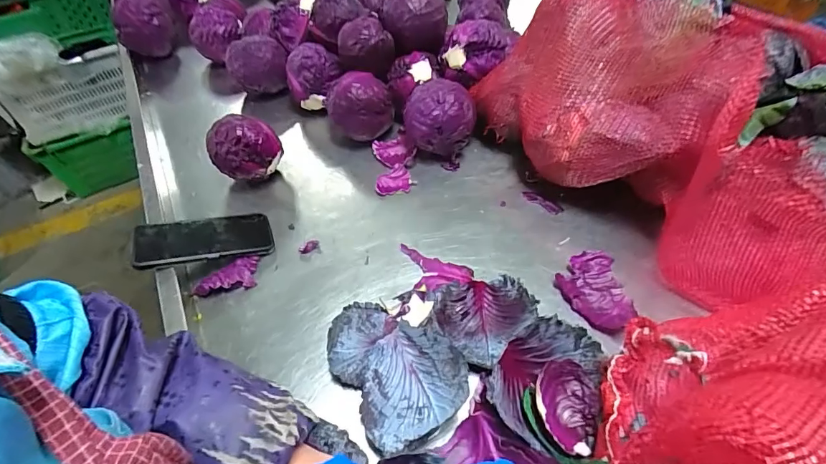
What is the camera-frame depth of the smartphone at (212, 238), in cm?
56.2
